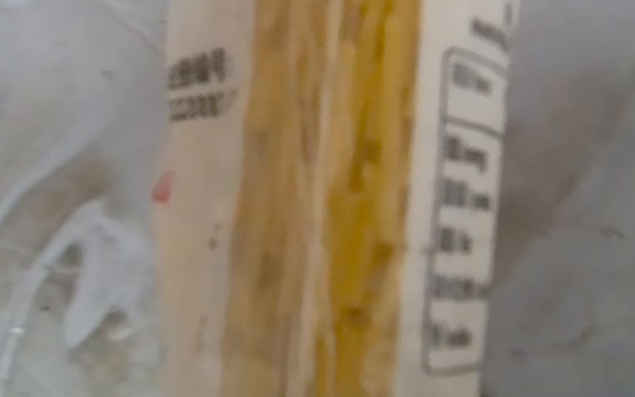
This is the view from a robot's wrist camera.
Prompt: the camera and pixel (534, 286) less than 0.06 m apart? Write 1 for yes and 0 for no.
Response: 0

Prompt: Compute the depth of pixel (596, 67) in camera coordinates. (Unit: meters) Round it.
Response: 0.10 m

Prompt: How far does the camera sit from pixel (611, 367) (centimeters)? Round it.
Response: 10 cm

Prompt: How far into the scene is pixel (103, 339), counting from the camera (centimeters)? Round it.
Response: 11 cm

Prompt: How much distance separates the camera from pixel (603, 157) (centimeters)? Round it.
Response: 10 cm

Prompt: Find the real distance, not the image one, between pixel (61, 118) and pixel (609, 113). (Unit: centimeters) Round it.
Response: 12 cm

